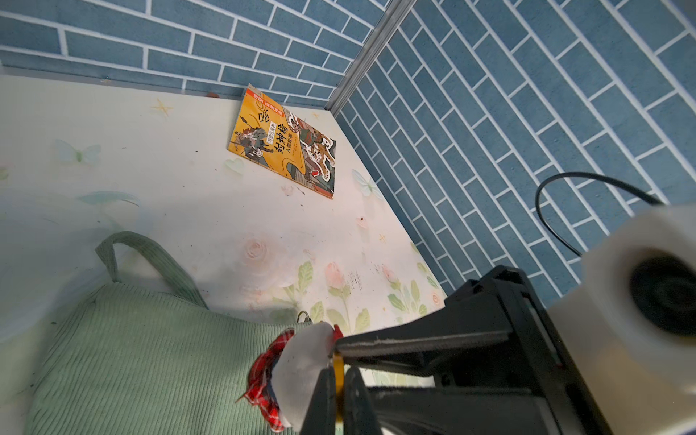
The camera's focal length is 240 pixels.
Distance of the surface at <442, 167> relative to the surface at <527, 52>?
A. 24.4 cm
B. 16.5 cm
A.
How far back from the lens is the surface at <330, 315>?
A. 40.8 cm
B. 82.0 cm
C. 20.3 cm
A.
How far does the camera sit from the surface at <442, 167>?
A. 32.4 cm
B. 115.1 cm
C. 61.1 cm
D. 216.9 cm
C.
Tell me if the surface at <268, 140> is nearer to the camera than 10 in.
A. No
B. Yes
A.
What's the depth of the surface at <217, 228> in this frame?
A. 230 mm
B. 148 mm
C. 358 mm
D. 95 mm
C.
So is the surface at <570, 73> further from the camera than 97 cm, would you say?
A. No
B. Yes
A.
